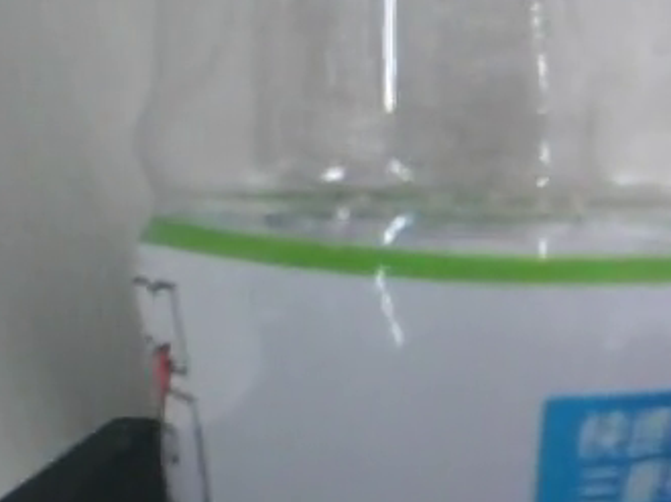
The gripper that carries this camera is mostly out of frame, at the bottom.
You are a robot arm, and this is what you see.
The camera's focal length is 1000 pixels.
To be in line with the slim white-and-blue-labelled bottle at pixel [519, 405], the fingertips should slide 0.001 m to the right.
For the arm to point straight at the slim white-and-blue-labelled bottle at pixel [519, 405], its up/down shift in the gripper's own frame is 0.030 m up.
